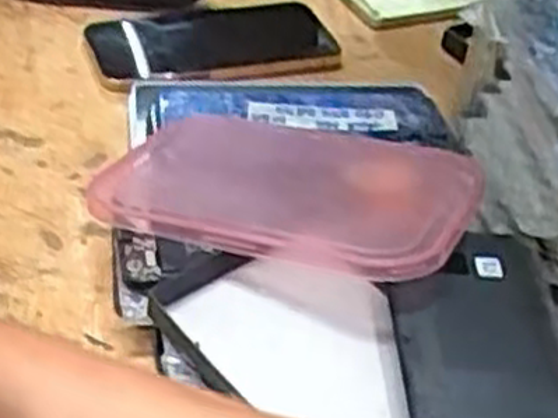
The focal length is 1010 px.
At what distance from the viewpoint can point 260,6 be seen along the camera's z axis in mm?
691

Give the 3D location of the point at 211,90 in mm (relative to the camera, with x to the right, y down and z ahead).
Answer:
(-39, -67, 583)

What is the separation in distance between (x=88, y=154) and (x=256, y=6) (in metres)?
0.194

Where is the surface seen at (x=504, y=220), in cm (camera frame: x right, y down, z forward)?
(10.4, 0.6, 48.7)

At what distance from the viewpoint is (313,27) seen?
2.253ft

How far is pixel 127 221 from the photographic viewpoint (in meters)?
0.461

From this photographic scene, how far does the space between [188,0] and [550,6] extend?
0.286m

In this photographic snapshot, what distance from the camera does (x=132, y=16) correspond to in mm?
660

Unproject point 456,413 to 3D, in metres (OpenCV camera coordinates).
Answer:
(0.068, 0.079, 0.396)

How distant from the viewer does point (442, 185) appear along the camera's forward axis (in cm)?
49.6

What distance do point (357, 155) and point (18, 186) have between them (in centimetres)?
17.6

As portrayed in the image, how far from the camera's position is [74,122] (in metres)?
0.579

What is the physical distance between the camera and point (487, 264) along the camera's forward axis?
451 millimetres

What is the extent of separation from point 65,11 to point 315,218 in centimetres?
29.5

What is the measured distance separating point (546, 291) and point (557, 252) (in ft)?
0.069

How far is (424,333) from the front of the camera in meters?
0.423

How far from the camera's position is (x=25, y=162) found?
1.769 feet

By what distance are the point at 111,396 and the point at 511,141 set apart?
297 millimetres
